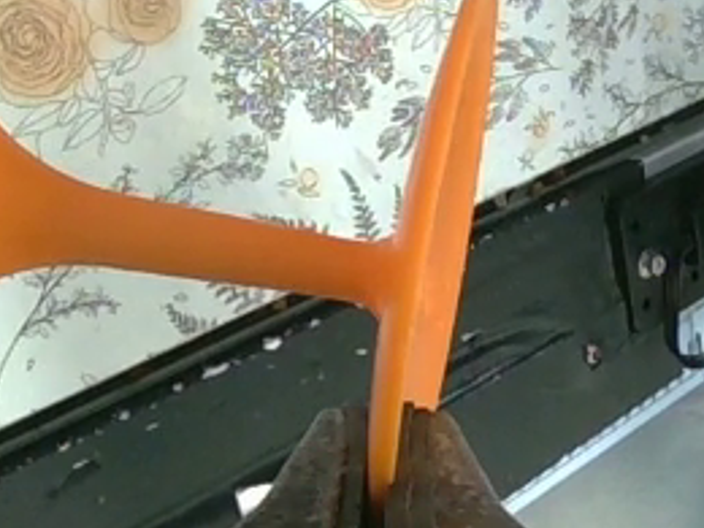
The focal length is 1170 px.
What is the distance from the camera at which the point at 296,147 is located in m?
0.435

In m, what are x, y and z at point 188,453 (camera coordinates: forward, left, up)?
(0.418, 0.058, -0.068)

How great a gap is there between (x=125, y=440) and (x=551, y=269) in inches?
8.59

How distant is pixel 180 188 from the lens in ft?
1.337

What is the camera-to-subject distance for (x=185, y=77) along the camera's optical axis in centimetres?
40.3

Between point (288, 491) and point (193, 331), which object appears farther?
point (193, 331)

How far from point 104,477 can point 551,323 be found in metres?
0.225

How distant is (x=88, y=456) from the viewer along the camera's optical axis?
1.293 feet

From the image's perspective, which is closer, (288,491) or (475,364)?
(288,491)

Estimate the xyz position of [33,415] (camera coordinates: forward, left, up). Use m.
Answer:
(0.391, 0.105, -0.051)

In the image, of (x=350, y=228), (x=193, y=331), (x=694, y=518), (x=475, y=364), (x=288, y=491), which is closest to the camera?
(x=288, y=491)

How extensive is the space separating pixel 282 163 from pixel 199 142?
36mm

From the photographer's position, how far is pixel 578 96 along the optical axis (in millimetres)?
528

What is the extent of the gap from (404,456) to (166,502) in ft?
1.017

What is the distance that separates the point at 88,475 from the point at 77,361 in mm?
39

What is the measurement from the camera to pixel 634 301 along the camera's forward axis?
0.560 meters

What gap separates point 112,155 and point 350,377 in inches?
5.22

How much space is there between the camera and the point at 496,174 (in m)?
0.503

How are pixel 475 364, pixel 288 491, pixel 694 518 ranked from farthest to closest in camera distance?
pixel 694 518 > pixel 475 364 > pixel 288 491

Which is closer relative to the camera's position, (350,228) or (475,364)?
(350,228)

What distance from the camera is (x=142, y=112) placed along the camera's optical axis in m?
0.394

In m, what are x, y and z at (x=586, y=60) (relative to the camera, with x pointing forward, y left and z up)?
(0.529, -0.107, 0.092)

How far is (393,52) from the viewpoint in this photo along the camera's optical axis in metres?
0.459
